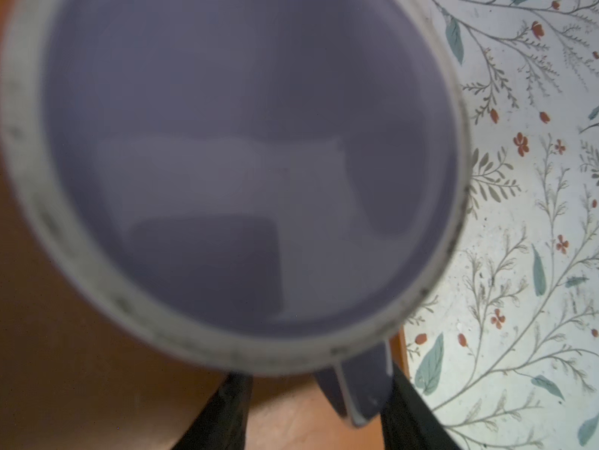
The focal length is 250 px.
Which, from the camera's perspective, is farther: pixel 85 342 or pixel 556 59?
pixel 556 59

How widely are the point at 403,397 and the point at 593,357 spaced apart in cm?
22.8

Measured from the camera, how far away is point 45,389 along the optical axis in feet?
0.322

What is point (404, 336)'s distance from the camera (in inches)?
5.54

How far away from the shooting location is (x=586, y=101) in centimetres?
21.0

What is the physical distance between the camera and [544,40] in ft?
0.668

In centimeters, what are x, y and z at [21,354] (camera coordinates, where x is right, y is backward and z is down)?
(-10.0, -9.8, 4.4)

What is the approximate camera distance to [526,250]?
0.172 meters

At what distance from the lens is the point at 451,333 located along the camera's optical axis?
0.489 feet

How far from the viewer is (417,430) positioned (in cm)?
6.0

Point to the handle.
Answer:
[363, 389]

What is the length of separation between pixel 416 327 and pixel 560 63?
0.835 feet

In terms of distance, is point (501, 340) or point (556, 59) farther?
point (556, 59)

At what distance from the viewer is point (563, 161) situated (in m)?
0.193

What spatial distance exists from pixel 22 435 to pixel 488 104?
0.295 m

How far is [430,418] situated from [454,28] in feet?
0.748

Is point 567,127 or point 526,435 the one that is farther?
point 567,127

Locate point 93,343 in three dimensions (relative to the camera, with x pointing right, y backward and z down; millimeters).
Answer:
(-80, -103, 43)
